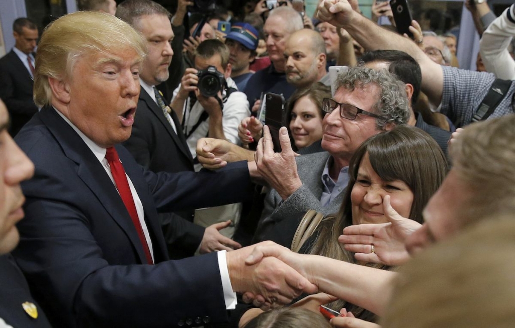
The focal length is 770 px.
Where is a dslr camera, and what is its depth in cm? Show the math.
Pixel: (210, 82)
Edge pixels: (208, 66), (212, 96)
Apparent size = sqrt((212 - 208)^2 + (96 - 66)^2) = 30 px
Real size ≈ 9.0 cm
Depth = focal length * real size / apparent size = 770 * 9.0 / 30 = 231.0 cm
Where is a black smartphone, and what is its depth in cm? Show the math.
Pixel: (274, 116)
Edge pixels: (273, 93), (277, 152)
Apparent size = sqrt((277 - 273)^2 + (152 - 93)^2) = 59 px
Real size ≈ 13.9 cm
Depth = focal length * real size / apparent size = 770 * 13.9 / 59 = 181.4 cm
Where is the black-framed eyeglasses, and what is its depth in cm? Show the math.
Pixel: (346, 110)
Edge pixels: (322, 104), (385, 119)
Apparent size = sqrt((385 - 322)^2 + (119 - 104)^2) = 65 px
Real size ≈ 15.3 cm
Depth = focal length * real size / apparent size = 770 * 15.3 / 65 = 181.2 cm
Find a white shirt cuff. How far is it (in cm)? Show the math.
Pixel: (226, 282)
Edge pixels: (220, 250), (232, 309)
Apparent size = sqrt((232 - 220)^2 + (309 - 250)^2) = 60 px
Real size ≈ 10.7 cm
Depth = focal length * real size / apparent size = 770 * 10.7 / 60 = 137.3 cm
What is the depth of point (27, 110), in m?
3.267
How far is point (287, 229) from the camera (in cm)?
161.0
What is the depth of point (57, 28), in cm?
145.0
